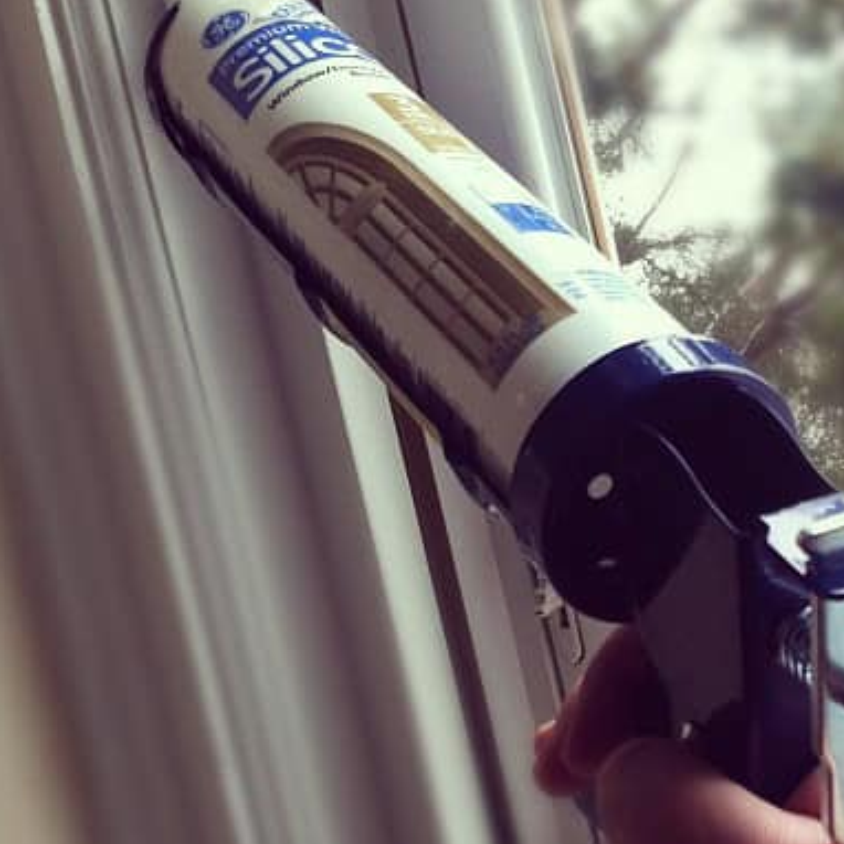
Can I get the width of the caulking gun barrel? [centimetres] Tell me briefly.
Roughly 5 centimeters.
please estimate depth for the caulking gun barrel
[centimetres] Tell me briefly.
About 56 centimeters.
